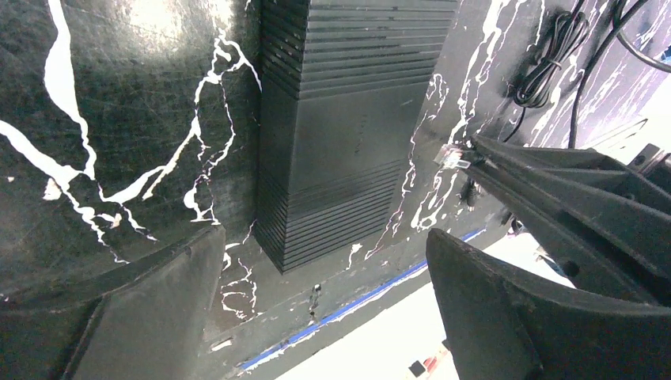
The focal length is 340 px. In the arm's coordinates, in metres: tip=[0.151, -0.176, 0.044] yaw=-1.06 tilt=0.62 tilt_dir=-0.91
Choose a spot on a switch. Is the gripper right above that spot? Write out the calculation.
Switch: at (348, 118)
Where the gripper would land: (314, 223)
Offset right in the picture: about 0.017 m
Offset up in the picture: about 0.048 m
Picture right, in the arm's axes = (cos(yaw), sin(yaw)) = (cos(-1.06), sin(-1.06)) = (0.489, -0.872)
Picture up, in the arm's axes = (-sin(yaw), cos(yaw)) = (0.872, 0.489)
Move = offset right * picture right + offset up * picture up = 0.017 * (0.489, -0.872) + 0.048 * (0.872, 0.489) = (0.050, 0.009) m
Goal = tip + move = (0.151, -0.176) + (0.050, 0.009) = (0.201, -0.167) m
Length of the move = sqrt(0.050^2 + 0.009^2) = 0.051 m
Lined up (within 0.02 m)? 0.051 >= 0.02, so no
